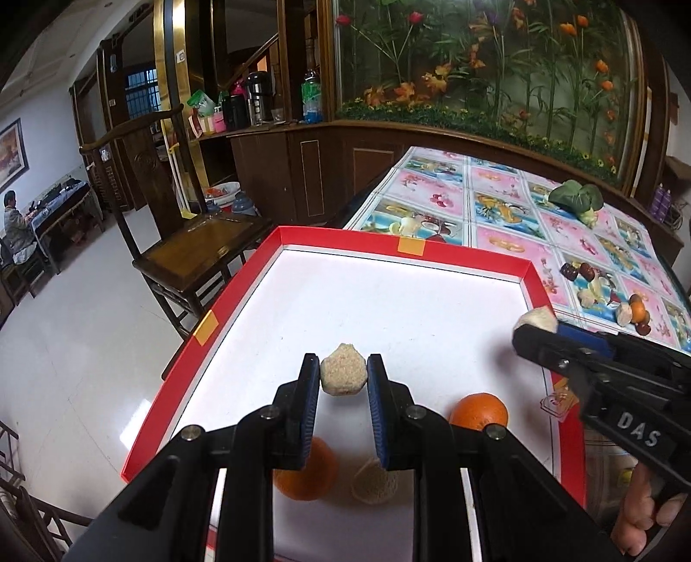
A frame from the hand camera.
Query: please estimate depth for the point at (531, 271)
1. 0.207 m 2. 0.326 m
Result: 1
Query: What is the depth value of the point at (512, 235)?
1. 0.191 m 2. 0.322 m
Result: 2
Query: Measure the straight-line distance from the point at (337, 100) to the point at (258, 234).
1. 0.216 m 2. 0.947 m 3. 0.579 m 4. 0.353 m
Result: 2
